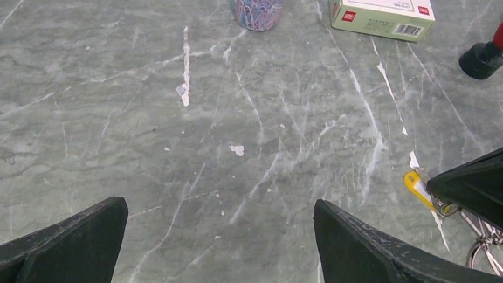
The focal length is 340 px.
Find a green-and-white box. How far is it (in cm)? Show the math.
Position in the image: (369, 7)
Endpoints: (330, 0), (434, 18)
Size in the image = sqrt((434 - 330)**2 + (18 - 0)**2) = 106 px
Real size ~ 11.9 cm
Distance from the camera = focal length * real size / size in the image = 340 * 11.9 / 106 = 38.2 cm
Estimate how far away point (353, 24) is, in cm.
39.7
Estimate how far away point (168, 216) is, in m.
0.273
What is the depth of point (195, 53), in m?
0.353
